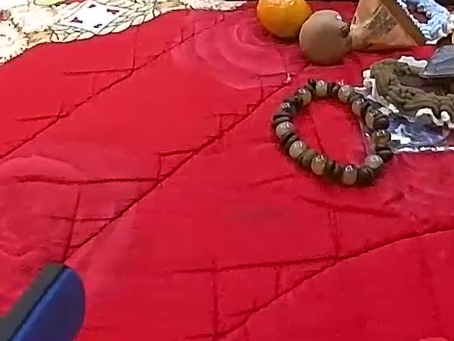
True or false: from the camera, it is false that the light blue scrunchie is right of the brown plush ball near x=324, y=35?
false

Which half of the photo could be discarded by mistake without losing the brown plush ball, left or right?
left

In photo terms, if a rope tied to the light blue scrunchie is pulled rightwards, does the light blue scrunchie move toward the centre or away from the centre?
away from the centre

